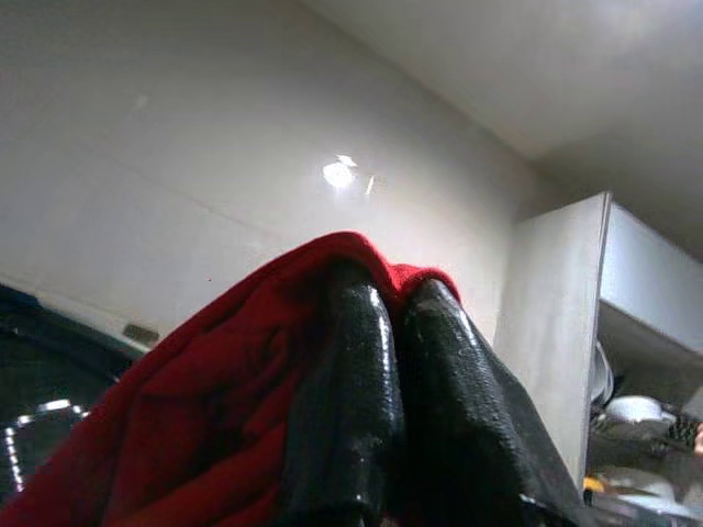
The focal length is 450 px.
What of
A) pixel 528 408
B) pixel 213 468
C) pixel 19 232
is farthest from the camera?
pixel 19 232

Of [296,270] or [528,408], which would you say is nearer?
[528,408]

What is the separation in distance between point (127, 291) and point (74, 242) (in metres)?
0.137

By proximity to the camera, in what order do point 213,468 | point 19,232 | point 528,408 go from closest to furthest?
1. point 528,408
2. point 213,468
3. point 19,232

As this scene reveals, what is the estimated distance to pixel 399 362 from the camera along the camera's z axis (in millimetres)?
74

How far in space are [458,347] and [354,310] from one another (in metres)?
0.018

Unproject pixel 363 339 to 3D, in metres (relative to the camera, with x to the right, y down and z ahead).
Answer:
(0.002, 0.012, 0.066)

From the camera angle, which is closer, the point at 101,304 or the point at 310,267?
the point at 310,267

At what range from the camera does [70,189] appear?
87.0 centimetres

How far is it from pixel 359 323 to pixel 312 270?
25mm

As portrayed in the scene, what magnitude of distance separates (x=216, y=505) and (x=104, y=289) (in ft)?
2.988

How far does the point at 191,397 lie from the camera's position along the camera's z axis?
0.095 meters

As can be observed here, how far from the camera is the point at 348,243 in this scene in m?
0.090

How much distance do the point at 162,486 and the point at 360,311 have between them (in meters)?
0.056

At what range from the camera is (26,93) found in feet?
2.838

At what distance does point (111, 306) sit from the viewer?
866 mm

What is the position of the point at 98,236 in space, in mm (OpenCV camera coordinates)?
(-498, -46, 877)

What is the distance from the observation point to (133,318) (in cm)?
87.9

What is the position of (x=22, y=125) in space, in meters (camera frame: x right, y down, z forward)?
(-0.631, -0.260, 0.853)

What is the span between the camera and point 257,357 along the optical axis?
0.094 m

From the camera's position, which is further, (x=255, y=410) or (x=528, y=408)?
(x=255, y=410)

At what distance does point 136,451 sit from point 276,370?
0.034 m

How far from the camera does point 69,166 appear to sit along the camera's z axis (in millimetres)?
877
